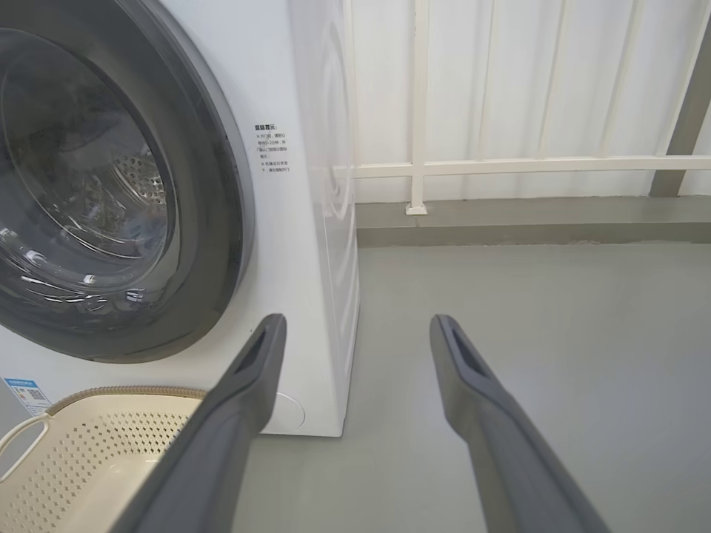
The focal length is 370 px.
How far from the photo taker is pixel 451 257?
1109 millimetres

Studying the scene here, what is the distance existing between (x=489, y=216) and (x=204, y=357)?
101.4 centimetres

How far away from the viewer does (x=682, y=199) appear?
117.7 cm

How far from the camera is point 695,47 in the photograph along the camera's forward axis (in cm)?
96.6

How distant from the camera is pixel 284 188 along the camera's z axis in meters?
0.37

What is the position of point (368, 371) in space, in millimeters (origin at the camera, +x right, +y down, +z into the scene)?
(27, 206, 704)

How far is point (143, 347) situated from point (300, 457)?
11.31 inches

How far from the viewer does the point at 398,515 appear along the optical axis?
1.544 feet

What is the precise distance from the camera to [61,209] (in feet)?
1.42

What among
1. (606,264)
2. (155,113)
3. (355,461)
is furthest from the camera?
(606,264)

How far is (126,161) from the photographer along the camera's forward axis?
0.38 meters

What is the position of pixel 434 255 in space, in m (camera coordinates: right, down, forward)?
(0.248, -0.032, 1.134)

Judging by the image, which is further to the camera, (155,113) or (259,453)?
(259,453)

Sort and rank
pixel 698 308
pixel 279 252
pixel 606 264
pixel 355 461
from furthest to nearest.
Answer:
pixel 606 264, pixel 698 308, pixel 355 461, pixel 279 252

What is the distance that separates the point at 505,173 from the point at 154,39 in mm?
1144

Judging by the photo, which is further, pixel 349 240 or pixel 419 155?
pixel 419 155

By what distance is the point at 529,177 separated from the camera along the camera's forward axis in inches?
50.55

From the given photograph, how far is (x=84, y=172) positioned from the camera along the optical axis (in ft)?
1.30

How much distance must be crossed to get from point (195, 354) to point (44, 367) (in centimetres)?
26.6

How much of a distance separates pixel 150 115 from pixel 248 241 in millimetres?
145

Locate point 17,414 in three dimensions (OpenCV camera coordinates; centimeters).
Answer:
(-64.6, 28.3, 65.2)

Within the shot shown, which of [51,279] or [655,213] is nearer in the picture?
[51,279]

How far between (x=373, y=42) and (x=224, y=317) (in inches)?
37.17
